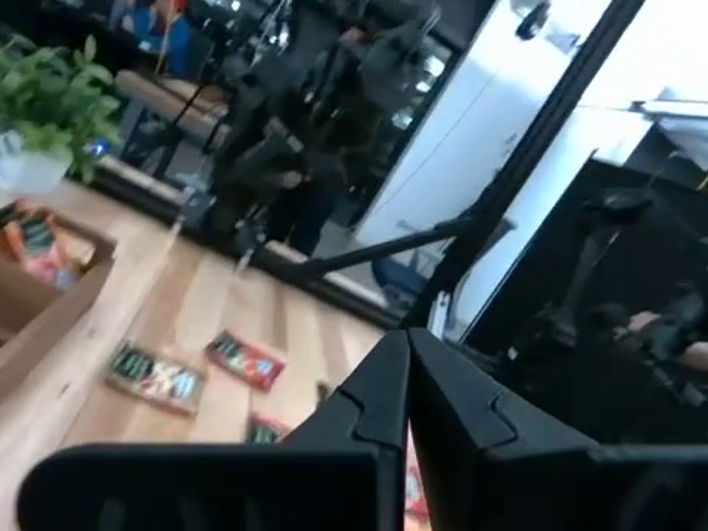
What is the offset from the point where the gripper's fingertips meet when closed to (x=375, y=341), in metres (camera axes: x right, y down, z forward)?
(0.022, 0.103, 0.667)

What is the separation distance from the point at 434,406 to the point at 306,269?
74.1 cm

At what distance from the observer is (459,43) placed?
11.142 ft

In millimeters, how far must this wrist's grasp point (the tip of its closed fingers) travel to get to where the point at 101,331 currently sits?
388

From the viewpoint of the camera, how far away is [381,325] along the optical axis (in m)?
0.851

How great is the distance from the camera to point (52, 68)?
534 millimetres

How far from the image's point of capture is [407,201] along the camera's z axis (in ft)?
12.085

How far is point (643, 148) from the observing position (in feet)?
9.994

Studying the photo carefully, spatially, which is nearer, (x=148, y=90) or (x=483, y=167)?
(x=148, y=90)

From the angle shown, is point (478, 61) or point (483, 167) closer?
point (478, 61)

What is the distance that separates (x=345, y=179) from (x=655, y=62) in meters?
3.269

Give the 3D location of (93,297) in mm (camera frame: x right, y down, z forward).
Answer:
(-230, 28, 427)

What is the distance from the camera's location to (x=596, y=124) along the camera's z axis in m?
3.106

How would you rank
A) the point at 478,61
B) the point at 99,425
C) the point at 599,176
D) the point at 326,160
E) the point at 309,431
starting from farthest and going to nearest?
the point at 478,61, the point at 599,176, the point at 326,160, the point at 99,425, the point at 309,431

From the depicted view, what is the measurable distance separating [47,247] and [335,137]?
11.30 inches

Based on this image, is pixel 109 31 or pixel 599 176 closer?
pixel 599 176

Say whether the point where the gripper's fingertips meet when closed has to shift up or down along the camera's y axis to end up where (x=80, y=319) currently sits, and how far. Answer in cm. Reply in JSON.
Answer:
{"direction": "down", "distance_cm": 2.7}

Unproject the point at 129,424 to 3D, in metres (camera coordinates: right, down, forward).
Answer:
(-0.160, 0.113, 0.342)

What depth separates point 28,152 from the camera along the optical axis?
515mm

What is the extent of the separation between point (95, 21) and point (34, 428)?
10.638 ft

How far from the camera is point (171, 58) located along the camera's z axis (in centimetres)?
261.1

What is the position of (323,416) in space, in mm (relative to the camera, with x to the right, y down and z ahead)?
(-4, 21, 66)

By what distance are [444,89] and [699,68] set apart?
156.4cm

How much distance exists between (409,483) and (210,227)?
468 millimetres

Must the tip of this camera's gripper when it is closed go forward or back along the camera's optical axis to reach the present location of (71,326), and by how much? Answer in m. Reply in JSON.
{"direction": "forward", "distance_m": 0.291}

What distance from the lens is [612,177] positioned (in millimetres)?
1988

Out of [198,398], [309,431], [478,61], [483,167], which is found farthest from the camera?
[483,167]
